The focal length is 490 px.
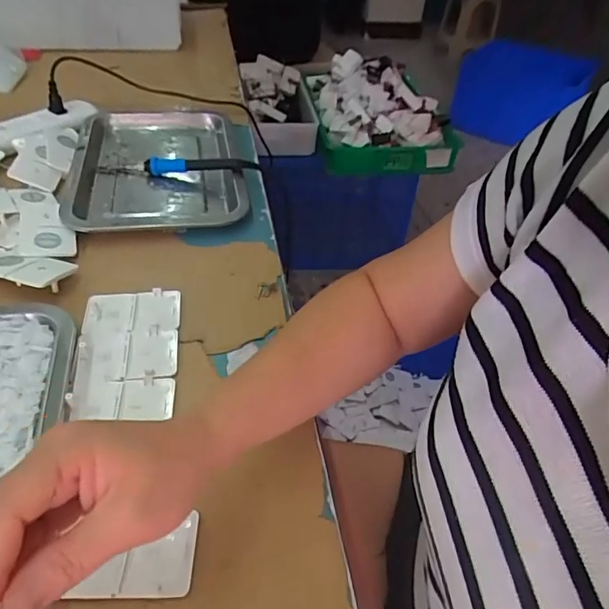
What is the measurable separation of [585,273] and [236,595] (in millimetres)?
272

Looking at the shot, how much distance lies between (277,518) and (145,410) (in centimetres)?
13.7

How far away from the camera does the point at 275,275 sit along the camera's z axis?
0.524m

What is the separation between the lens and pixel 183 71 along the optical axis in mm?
990

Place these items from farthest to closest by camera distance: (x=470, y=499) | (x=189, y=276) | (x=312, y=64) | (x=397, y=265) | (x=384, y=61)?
(x=312, y=64), (x=384, y=61), (x=189, y=276), (x=397, y=265), (x=470, y=499)

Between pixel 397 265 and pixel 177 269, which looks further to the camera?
pixel 177 269

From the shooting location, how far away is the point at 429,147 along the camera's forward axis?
58.67 inches

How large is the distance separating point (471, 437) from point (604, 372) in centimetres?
7.3

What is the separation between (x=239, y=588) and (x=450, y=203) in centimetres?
219.0

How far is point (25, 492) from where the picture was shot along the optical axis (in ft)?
0.660

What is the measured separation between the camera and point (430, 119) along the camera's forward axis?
1.554 metres

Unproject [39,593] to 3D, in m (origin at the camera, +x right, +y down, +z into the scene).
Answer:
(-0.105, 0.114, 0.193)

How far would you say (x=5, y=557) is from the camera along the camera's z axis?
18.8 cm

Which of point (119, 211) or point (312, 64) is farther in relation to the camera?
point (312, 64)

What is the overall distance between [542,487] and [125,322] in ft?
1.191

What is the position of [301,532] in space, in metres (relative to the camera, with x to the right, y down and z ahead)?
(-0.002, 0.155, 0.330)

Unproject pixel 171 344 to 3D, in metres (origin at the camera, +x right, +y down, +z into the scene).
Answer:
(-0.120, 0.036, 0.437)

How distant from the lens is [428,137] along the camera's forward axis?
4.960ft

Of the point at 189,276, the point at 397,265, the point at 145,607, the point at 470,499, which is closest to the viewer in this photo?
the point at 470,499

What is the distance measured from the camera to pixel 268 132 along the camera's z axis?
1.470m

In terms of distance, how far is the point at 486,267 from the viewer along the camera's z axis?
0.973 ft

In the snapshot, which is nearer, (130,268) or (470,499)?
(470,499)

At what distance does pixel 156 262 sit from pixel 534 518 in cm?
41.9
